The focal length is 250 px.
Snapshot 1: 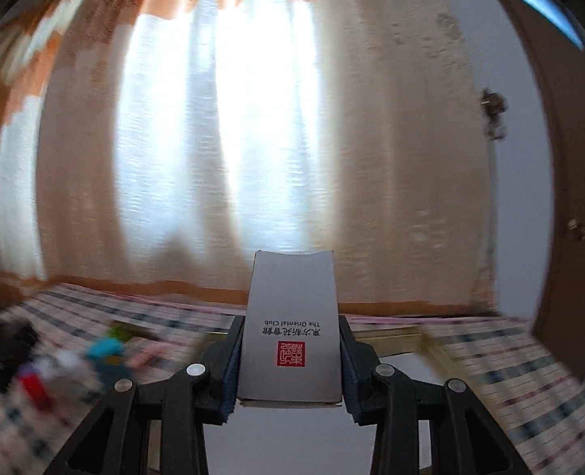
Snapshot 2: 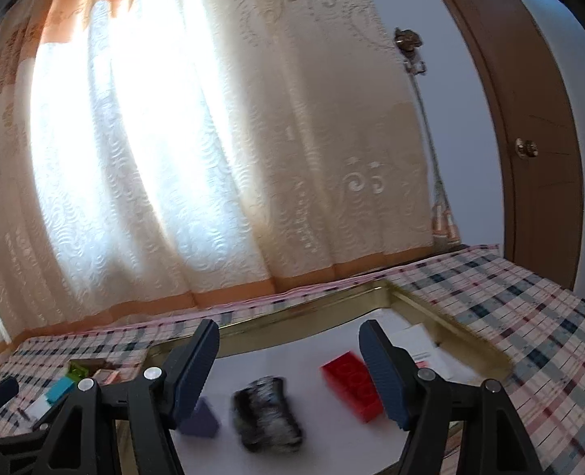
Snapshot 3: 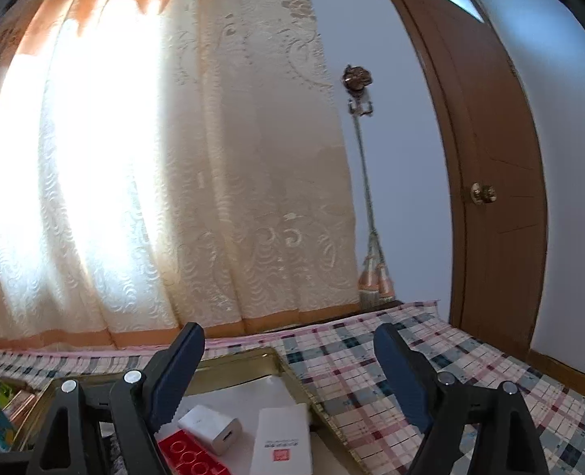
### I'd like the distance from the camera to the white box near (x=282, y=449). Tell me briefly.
12.6 cm.

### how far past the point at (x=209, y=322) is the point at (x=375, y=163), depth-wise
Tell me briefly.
The point at (x=375, y=163) sits 10.5 cm further back.

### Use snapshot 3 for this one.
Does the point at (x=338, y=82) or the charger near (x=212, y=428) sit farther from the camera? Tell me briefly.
The point at (x=338, y=82).

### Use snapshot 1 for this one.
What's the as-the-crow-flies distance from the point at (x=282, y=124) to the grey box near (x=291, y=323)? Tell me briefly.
I'd say 34.8 cm.

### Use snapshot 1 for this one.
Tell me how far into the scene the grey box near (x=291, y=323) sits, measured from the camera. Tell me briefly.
Roughly 10.0 cm.

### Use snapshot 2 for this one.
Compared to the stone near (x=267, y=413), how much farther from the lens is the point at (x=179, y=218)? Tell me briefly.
22.0 cm behind.

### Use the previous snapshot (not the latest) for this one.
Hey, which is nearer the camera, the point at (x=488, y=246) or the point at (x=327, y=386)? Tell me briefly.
The point at (x=327, y=386) is nearer the lens.

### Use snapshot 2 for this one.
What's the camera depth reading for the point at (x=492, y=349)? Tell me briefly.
12.5 cm from the camera.

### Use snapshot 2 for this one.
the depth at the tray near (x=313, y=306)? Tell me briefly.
It's roughly 27.0 cm from the lens.

